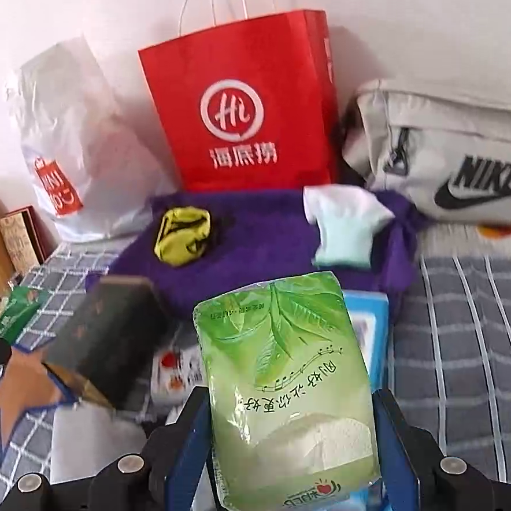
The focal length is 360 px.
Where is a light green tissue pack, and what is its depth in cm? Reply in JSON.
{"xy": [292, 421], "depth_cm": 10.3}
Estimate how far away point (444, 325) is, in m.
0.312
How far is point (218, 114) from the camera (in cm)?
40.8
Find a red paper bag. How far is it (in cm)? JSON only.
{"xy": [244, 95], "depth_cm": 38.4}
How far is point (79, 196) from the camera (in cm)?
43.6
